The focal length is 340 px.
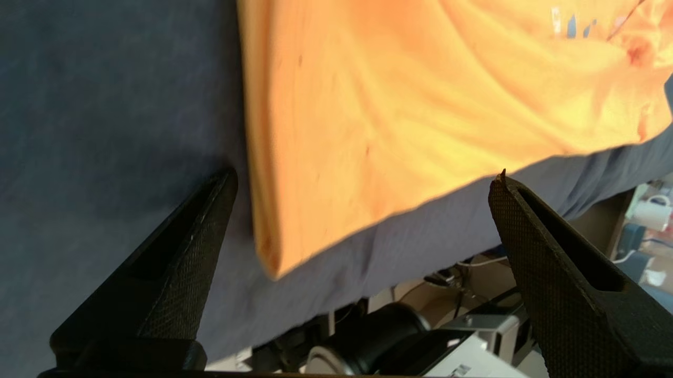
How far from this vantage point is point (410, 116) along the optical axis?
0.545 feet

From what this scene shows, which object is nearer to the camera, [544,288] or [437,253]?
[544,288]

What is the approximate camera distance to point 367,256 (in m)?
0.19

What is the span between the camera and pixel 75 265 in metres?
0.10

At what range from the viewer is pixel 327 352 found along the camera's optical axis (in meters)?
0.48

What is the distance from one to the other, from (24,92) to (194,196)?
0.04 m

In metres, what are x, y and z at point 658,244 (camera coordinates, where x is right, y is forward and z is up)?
(1.042, 1.079, -0.164)

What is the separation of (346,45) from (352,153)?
0.04 meters

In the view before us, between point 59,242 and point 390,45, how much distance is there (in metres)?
0.14

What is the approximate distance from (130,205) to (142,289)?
43 mm

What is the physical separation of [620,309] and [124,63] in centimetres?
12.9

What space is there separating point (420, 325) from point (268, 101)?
0.50 metres

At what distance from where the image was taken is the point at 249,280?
147mm

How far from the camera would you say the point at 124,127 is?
0.10 metres

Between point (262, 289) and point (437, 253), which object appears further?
point (437, 253)

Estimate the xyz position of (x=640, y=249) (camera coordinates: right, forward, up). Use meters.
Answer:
(1.000, 1.097, -0.182)

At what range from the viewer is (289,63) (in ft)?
0.35

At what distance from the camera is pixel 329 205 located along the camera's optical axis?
0.461 ft

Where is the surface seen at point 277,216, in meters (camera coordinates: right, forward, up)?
(-0.019, 0.118, -0.008)

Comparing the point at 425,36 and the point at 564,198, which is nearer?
the point at 425,36

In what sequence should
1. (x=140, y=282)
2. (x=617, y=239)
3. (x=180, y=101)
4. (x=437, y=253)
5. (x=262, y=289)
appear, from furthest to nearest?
(x=617, y=239)
(x=437, y=253)
(x=262, y=289)
(x=180, y=101)
(x=140, y=282)

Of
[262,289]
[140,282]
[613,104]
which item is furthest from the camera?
[613,104]

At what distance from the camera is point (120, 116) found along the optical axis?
0.09 meters
